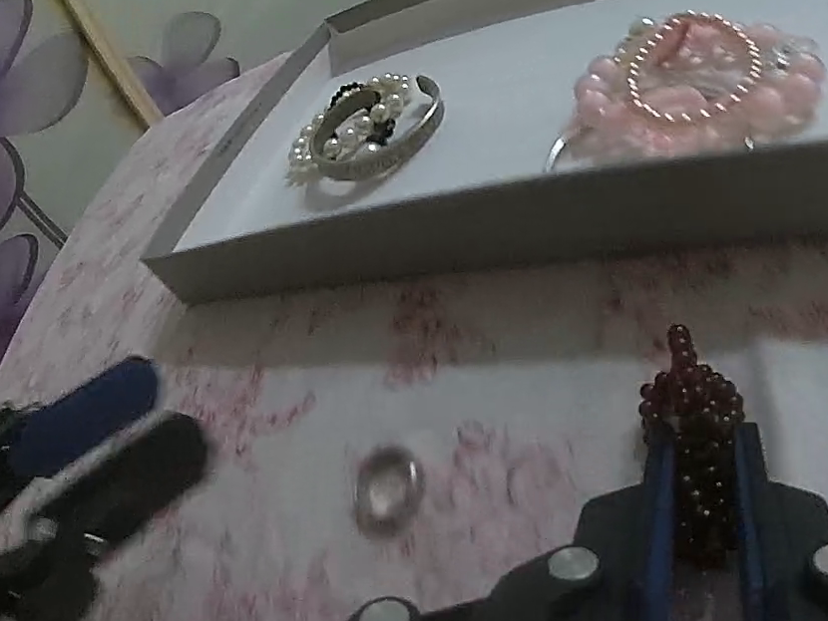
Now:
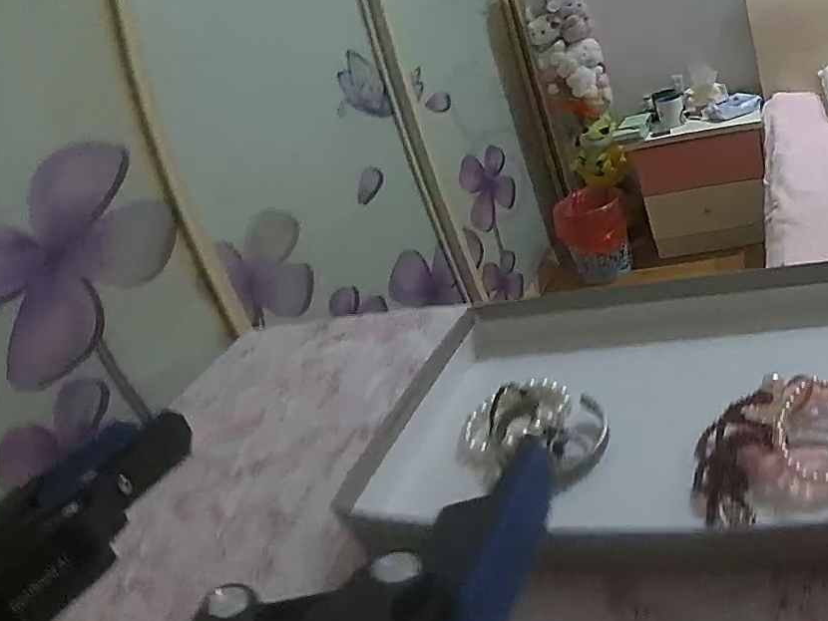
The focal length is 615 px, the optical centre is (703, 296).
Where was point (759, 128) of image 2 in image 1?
out of view
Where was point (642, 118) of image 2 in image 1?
out of view
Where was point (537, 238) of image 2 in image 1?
out of view
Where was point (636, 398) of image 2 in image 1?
[485, 73]
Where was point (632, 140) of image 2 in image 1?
out of view
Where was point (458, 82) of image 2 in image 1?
out of view
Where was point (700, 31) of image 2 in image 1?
out of view
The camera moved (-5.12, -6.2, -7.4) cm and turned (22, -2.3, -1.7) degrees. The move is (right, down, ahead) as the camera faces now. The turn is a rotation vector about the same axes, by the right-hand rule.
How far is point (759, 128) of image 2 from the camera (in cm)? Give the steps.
In image 1: out of view, so can't triangulate
Depth ≈ 195.7 cm
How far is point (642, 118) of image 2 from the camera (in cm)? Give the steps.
In image 1: out of view, so can't triangulate
Depth ≈ 212.9 cm
